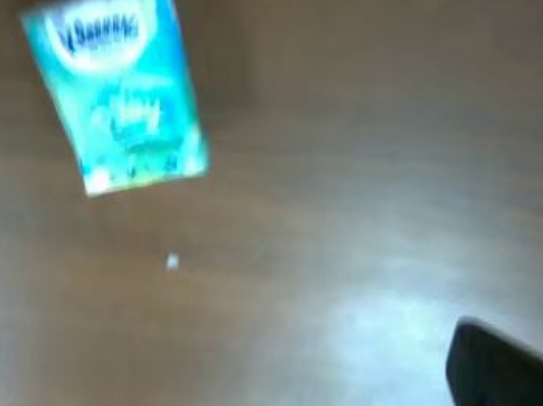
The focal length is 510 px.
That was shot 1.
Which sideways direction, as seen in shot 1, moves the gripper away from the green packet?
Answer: right
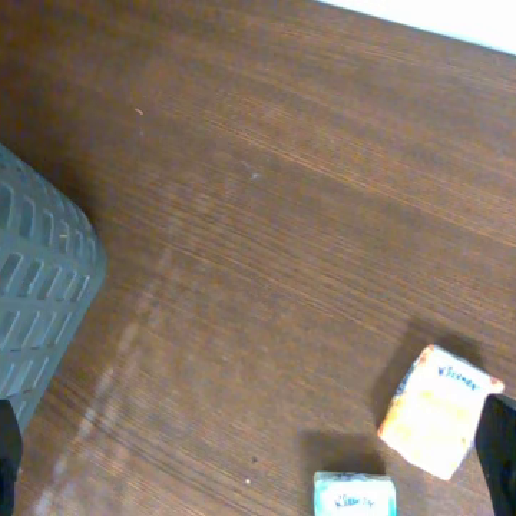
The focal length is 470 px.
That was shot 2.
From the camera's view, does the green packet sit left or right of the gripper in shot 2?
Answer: right
